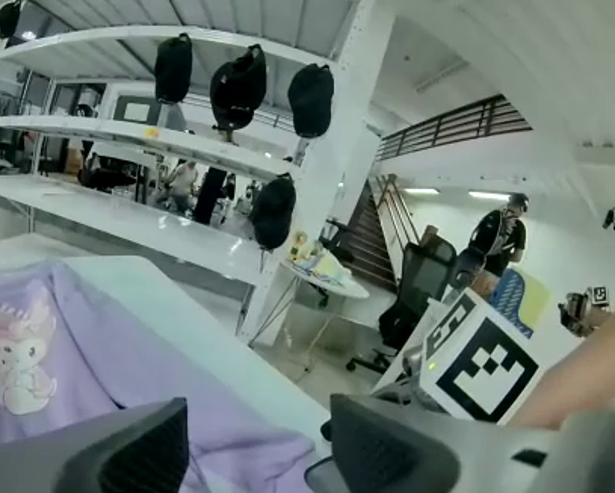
How much extra distance from the camera does point 295,365 have compared with point 213,380? Measure in m. Answer: 1.12 m
what's the real distance point 222,297 to point 213,380
Measure in m. Answer: 1.30 m
Which of point 242,331 and point 95,162 is at the greater distance from the camera? Answer: Point 95,162
How far from the camera would you say point 71,197 is? Measure in m. Answer: 0.81 m
What distance is point 407,141 from the camera at? Measure in m. Answer: 5.44 m
Report the depth value at point 222,297. Measure in m. Answer: 1.44 m
From point 295,365, how far is point 407,141? Measure in m. Answer: 5.84 m
